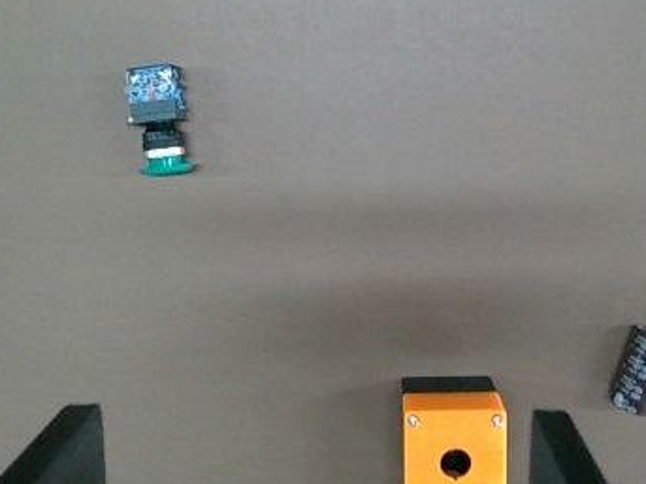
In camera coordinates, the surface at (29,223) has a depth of 574 mm.
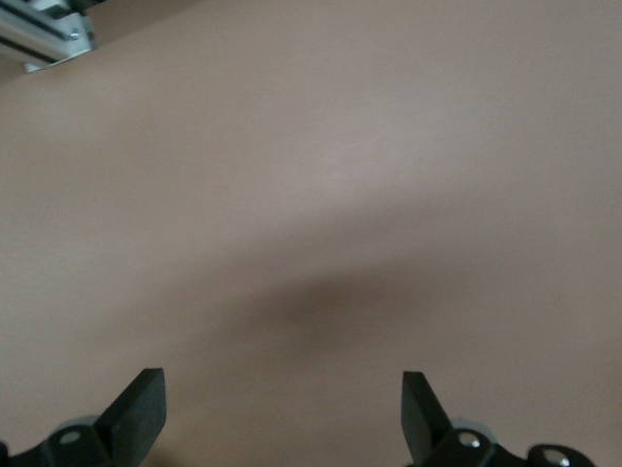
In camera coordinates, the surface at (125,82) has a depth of 428 mm.
